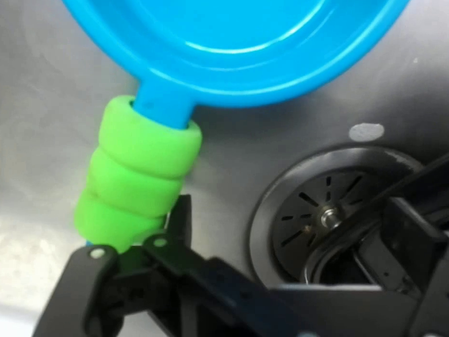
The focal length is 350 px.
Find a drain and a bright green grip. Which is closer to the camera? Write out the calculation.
Drain: at (325, 187), depth ≈ 17.8 cm
Bright green grip: at (146, 153), depth ≈ 12.3 cm
Comparison: 12.3 < 17.8
Closer: bright green grip
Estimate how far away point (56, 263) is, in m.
0.19
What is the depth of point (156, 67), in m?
0.12
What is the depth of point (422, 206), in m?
0.16
